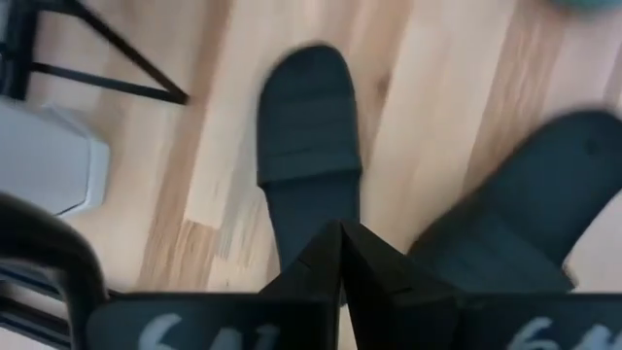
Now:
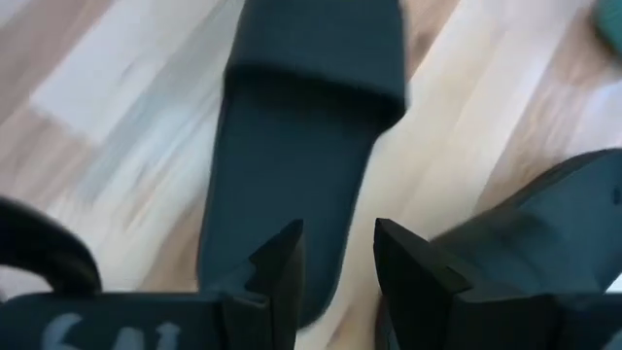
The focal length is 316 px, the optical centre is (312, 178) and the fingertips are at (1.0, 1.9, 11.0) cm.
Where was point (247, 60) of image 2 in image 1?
[266, 181]
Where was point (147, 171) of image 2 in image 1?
[246, 235]
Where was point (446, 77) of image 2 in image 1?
[409, 103]
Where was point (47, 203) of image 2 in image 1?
[209, 266]
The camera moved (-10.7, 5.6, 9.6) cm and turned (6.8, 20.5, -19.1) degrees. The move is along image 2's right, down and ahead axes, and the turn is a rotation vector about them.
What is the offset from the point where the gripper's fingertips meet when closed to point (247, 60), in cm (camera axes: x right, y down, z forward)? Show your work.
Match in image 1: (266, 181)
Lens distortion: small
With the camera's turn undone = (266, 181) rotated by (-6.8, -20.5, 19.1) degrees = (135, 183)
Disparity in y = 183 − 60 = 123 px
Pixels from centre = 183 − 178 = 5 px
Depth = (focal length × move down − pixels from centre × move ahead) / disparity = (316 × 5.6 − 5 × 9.6) / 123 = (1769.6 − 48) / 123 = 1721.6 / 123 = 14.0 cm
Right of the camera = (x − centre x) × depth / focal length = (247 − 312) × 14.0 / 316 = -2.9 cm
Down from the camera = (y − centre y) × depth / focal length = (60 − 178) × 14.0 / 316 = -5.2 cm
Offset = (right, down, depth) − fingertips = (-2.9, -5.2, 14.0) − (1.0, 1.9, 11.0) = (-3.9, -7.1, 3.0) cm
Between the fingers? no
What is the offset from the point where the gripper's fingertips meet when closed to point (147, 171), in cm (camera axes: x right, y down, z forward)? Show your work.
Match in image 1: (246, 235)
Lens distortion: small
With the camera's turn undone = (246, 235) rotated by (-6.8, -20.5, 19.1) degrees = (84, 236)
Disparity in y = 236 − 171 = 65 px
Pixels from centre = 236 − 178 = 58 px
Depth = (focal length × move down − pixels from centre × move ahead) / disparity = (316 × 5.6 − 58 × 9.6) / 65 = (1769.6 − 556.8) / 65 = 1212.8 / 65 = 18.7 cm
Right of the camera = (x − centre x) × depth / focal length = (147 − 312) × 18.7 / 316 = -9.8 cm
Down from the camera = (y − centre y) × depth / focal length = (171 − 178) × 18.7 / 316 = -0.4 cm
Offset = (right, down, depth) − fingertips = (-9.8, -0.4, 18.7) − (1.0, 1.9, 11.0) = (-10.8, -2.3, 7.7) cm
Between the fingers? no
